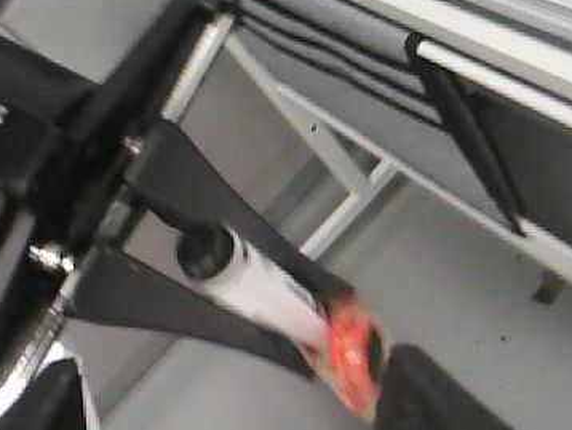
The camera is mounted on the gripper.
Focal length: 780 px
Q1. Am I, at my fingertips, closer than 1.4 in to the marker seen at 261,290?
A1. nope

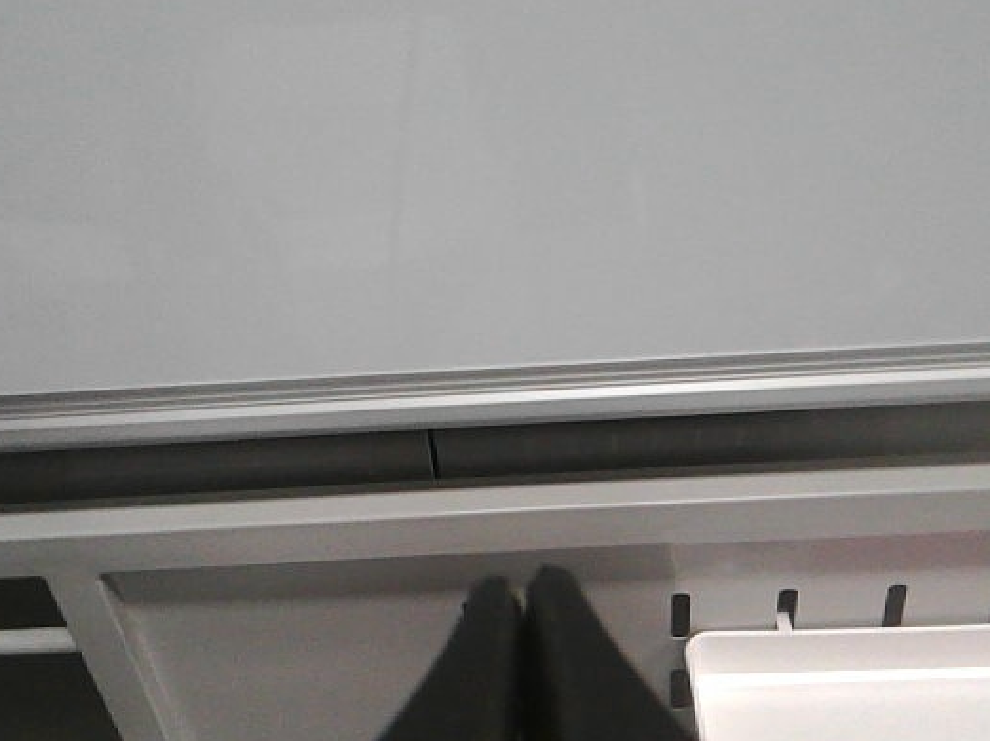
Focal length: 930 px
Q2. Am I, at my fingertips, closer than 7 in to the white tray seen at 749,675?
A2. nope

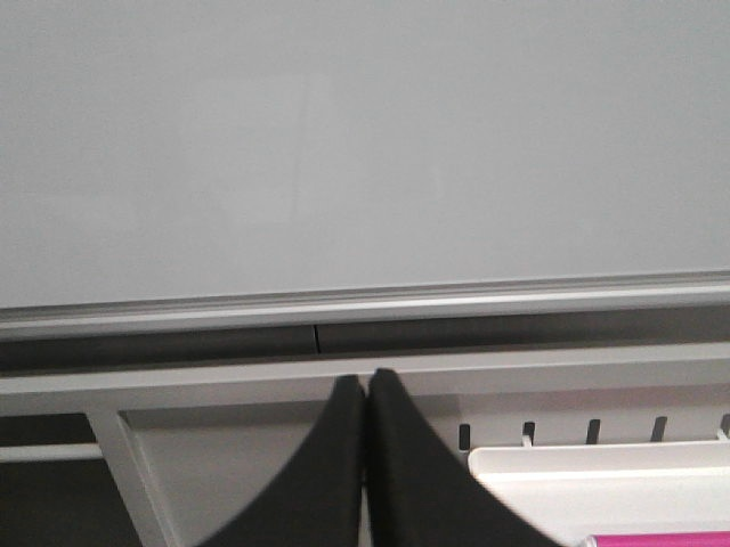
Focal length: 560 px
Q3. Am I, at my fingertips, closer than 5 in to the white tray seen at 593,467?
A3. nope

